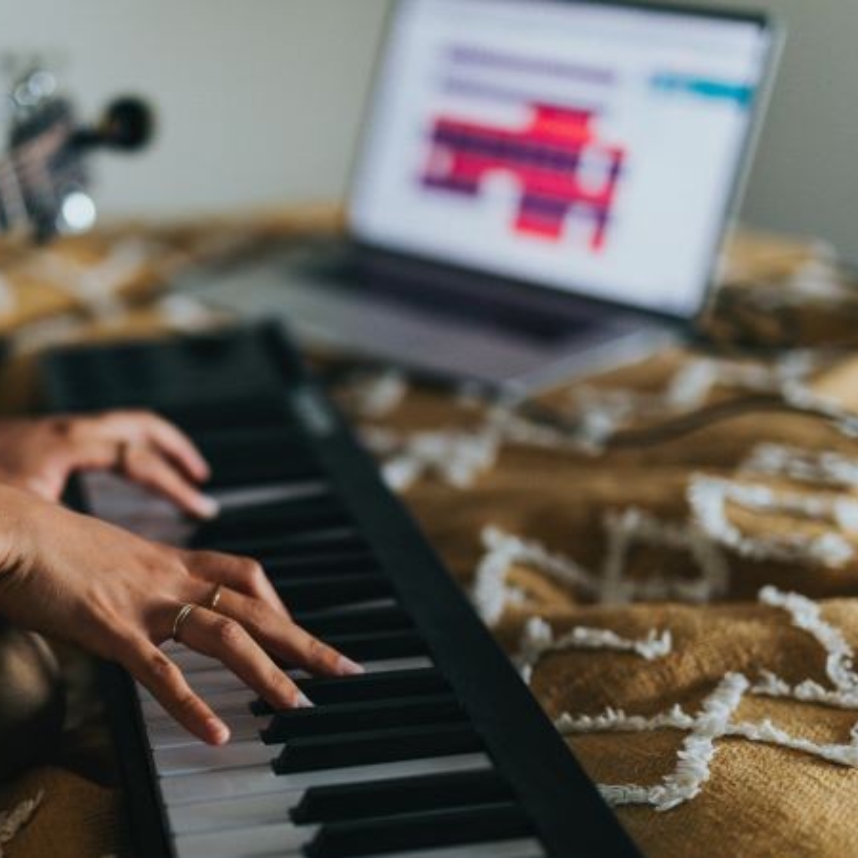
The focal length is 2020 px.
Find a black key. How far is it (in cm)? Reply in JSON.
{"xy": [401, 796], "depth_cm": 84.0}
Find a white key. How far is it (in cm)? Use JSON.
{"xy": [304, 780], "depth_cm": 85.5}
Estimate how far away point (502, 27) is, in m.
1.46
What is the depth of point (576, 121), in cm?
141.1
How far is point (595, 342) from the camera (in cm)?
138.7
